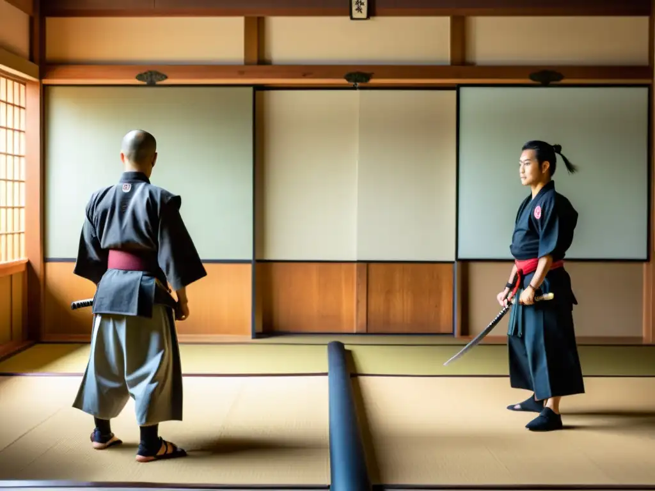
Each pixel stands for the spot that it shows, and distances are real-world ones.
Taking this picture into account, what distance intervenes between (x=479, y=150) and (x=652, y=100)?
4.52ft

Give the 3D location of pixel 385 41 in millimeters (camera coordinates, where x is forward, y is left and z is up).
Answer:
(5285, -449, 1586)

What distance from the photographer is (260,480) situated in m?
2.48

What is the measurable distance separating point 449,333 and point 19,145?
146 inches

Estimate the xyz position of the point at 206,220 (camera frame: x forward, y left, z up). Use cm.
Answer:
(536, 95, 19)

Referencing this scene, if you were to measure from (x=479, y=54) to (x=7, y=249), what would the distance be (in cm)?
389

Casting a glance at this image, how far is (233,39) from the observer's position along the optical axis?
5.29 metres

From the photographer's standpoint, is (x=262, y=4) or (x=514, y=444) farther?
(x=262, y=4)

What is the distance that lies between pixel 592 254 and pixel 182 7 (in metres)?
3.65

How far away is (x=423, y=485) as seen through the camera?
2.40m

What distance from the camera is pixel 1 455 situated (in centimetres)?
273

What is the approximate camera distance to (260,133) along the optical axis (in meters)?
5.42

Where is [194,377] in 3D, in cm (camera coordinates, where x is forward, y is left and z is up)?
(404, 79, -78)

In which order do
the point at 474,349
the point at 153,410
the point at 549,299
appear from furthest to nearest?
1. the point at 474,349
2. the point at 549,299
3. the point at 153,410

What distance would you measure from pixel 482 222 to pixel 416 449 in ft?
9.29

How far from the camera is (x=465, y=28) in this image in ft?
17.4

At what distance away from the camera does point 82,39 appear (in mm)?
5277

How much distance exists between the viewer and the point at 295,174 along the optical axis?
5441 mm

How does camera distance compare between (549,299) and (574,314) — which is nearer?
(549,299)

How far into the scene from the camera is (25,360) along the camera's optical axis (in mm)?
4539

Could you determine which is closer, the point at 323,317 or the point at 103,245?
the point at 103,245

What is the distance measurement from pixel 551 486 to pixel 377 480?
0.61m

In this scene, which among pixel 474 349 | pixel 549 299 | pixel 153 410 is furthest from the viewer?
pixel 474 349
